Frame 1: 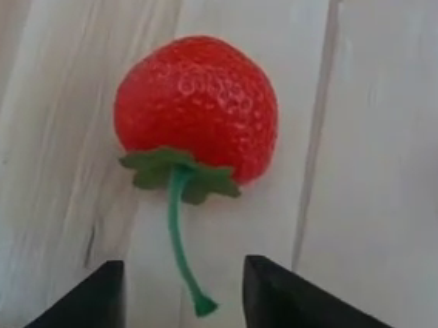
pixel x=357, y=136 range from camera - 151 mm.
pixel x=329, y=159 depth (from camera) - 147 mm.
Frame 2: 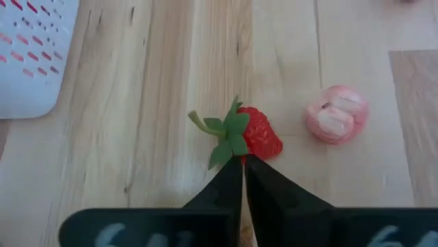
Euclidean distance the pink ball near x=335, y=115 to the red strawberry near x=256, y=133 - 41 mm.
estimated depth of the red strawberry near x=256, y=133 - 120 mm.
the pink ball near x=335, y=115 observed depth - 112 mm.
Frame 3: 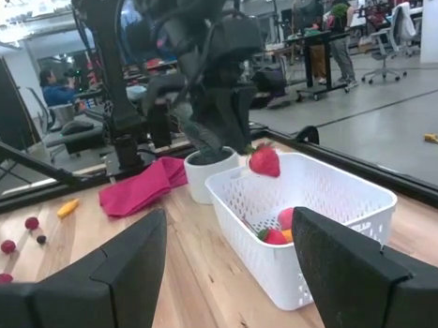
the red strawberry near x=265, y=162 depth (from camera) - 319 mm.
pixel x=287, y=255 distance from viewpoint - 269 mm.
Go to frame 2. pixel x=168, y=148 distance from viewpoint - 142 mm.
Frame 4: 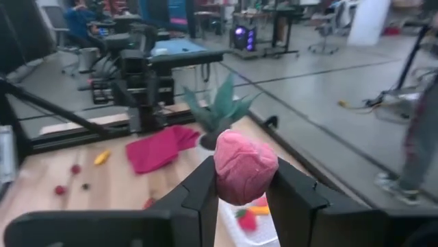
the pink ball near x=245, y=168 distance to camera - 88 mm.
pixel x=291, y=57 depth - 5032 mm.
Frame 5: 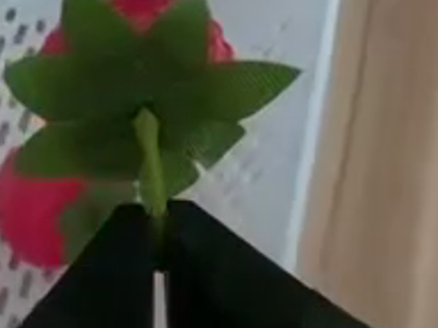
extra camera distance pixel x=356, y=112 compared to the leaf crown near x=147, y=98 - 172 mm.
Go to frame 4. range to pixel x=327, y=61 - 4707 mm.
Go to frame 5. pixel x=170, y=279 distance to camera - 94 mm.
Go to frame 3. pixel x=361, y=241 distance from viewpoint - 78 mm.
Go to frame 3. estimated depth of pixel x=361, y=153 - 2787 mm.
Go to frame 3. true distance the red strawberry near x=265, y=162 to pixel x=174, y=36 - 201 mm.
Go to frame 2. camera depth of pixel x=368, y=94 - 137 mm.
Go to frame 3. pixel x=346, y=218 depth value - 389 mm.
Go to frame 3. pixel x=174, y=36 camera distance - 381 mm.
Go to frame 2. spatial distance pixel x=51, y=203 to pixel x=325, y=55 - 204 mm.
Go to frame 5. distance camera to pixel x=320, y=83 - 184 mm.
